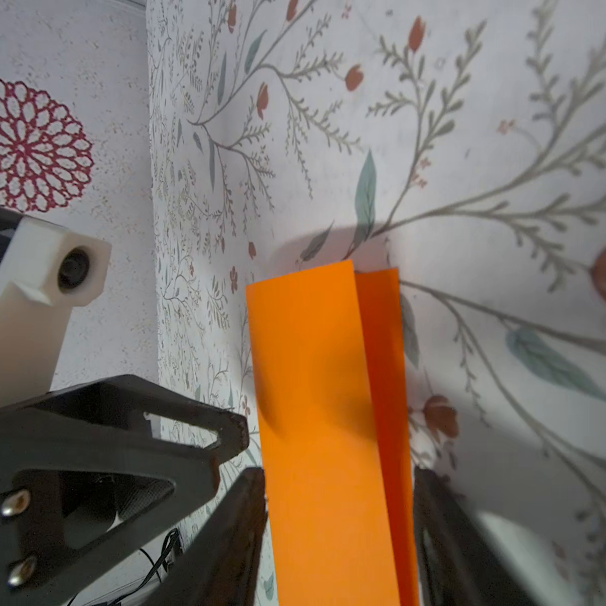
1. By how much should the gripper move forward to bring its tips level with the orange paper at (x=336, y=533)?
0.6 cm
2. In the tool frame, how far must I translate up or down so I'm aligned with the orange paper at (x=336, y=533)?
down by 3.1 cm
